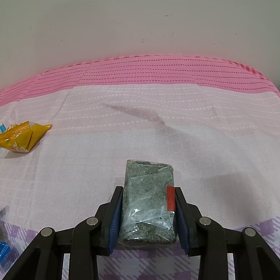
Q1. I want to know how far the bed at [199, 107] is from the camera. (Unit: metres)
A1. Approximately 0.209 m

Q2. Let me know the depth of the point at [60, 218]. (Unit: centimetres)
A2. Approximately 10.6 cm

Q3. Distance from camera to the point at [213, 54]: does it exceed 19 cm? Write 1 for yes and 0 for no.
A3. 1

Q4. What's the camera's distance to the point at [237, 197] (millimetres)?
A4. Approximately 109 mm

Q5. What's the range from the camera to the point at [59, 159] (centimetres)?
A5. Approximately 15.0 cm

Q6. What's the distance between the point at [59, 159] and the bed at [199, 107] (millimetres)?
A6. Approximately 191 mm

